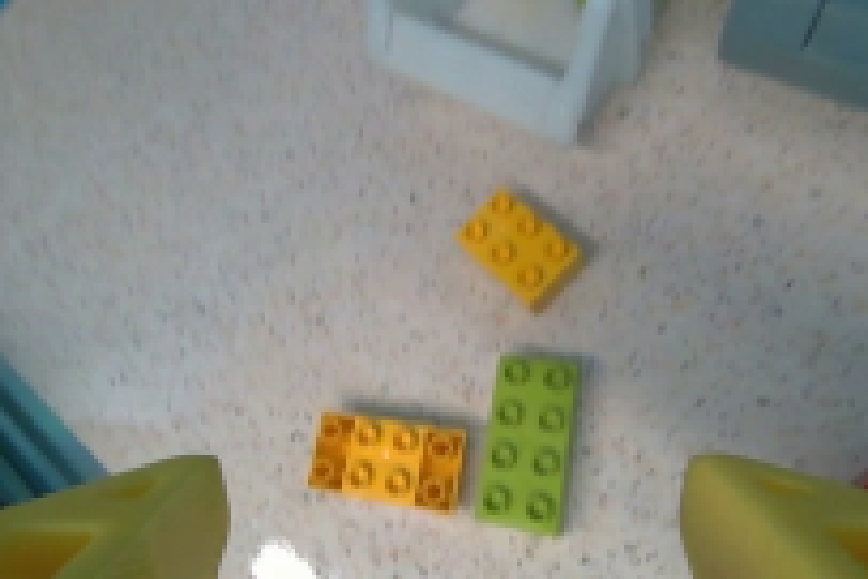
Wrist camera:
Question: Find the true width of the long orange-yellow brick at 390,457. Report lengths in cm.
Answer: 3.2

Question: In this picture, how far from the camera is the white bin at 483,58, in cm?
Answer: 30.0

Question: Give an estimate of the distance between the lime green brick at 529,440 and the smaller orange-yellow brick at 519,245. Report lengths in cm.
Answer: 8.0

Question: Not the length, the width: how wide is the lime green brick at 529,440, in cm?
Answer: 3.2

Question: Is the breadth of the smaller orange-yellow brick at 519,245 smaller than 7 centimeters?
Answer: Yes.

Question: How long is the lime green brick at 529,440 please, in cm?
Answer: 6.4

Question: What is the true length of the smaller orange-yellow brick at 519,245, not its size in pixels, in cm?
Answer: 4.9

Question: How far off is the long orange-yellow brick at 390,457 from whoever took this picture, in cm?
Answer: 26.9

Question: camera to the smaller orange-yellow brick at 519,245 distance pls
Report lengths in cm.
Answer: 28.7

